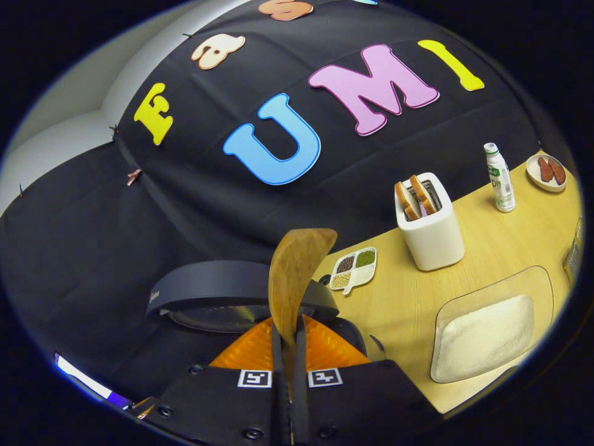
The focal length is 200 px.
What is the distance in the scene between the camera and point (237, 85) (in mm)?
540

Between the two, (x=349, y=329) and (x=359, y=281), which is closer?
(x=349, y=329)

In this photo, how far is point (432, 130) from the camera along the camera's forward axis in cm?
47.2

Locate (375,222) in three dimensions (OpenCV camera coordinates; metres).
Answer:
(0.292, -0.005, 0.706)

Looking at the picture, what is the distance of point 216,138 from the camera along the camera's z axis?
66.3 centimetres

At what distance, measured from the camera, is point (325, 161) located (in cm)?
64.1

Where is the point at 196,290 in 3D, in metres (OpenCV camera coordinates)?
(-0.084, 0.065, 0.145)

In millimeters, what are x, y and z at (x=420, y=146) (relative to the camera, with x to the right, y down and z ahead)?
(408, -284, 517)

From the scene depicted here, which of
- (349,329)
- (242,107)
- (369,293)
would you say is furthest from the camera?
(242,107)

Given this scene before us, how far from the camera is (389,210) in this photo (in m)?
0.670

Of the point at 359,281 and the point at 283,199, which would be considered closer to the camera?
the point at 359,281

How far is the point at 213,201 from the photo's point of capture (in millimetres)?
783

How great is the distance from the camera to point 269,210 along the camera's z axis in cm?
77.8

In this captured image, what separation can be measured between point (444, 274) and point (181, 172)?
1.028 metres

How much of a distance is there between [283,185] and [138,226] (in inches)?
27.97

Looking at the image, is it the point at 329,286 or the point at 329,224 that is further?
the point at 329,224

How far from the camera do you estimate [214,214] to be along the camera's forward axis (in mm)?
819

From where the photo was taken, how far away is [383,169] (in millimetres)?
602

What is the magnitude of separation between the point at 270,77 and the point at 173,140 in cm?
51.7

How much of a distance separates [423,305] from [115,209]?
1201 mm

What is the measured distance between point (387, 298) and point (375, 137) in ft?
1.755

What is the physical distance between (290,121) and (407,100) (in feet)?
1.340

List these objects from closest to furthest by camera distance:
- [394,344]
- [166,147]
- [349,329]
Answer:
[349,329], [394,344], [166,147]
